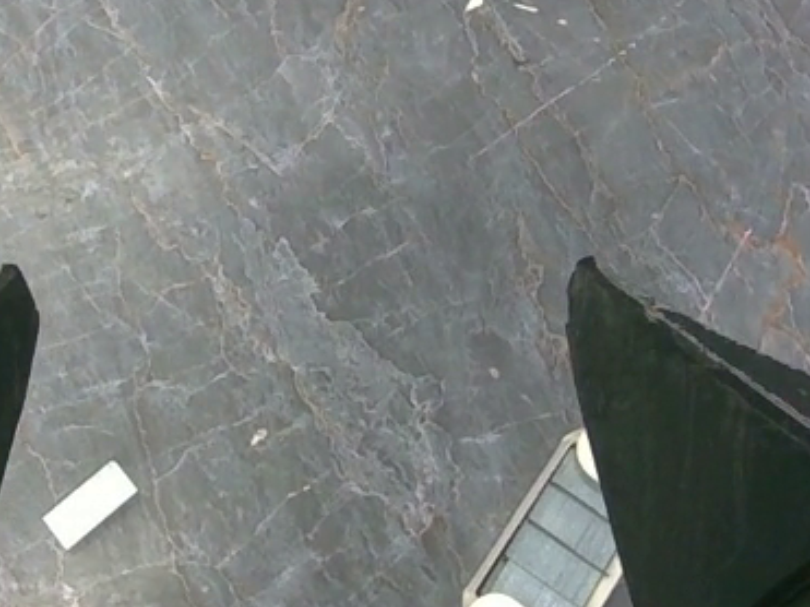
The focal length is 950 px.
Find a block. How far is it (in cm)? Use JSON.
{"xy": [103, 494], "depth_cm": 27.4}
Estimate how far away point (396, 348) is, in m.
0.290
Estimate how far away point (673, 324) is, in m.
0.113
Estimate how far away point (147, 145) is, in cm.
30.1
